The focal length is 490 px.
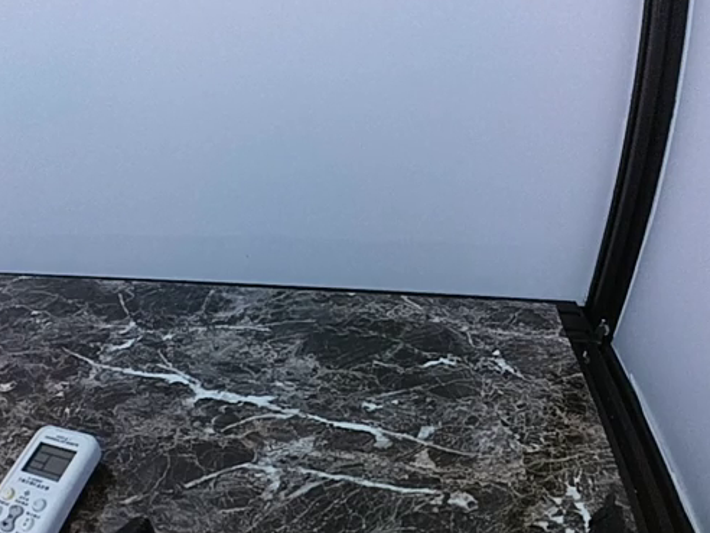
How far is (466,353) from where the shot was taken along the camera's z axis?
0.370 metres

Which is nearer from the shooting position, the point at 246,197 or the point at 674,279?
the point at 674,279

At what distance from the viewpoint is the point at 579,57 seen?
36.6 cm

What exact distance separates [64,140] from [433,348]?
41.4cm

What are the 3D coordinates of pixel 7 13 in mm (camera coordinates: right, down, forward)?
(-354, -264, 377)

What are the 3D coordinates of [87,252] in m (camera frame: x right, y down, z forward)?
(-0.298, -0.020, 0.497)

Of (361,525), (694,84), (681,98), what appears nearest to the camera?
(361,525)

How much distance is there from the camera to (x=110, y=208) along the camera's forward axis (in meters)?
0.471

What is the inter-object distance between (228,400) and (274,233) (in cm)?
19.2

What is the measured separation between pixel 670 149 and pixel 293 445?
1.265 ft

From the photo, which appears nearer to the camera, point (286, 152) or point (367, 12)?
point (367, 12)

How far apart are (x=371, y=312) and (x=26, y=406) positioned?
291 millimetres

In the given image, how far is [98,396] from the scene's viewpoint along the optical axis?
31.8 cm

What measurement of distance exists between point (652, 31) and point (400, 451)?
38.3 cm

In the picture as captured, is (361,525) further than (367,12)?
No

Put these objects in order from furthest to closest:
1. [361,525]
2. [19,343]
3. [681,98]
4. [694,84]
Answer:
[19,343] → [681,98] → [694,84] → [361,525]

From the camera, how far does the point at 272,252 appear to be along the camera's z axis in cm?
47.9

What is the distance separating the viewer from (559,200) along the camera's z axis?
16.84 inches

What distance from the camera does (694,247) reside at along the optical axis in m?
0.321

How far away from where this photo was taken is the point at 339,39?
0.382 metres

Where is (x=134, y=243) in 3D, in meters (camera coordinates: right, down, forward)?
(-0.232, -0.027, 0.486)

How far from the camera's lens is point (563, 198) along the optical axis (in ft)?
1.400

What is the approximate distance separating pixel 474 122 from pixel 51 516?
0.417m
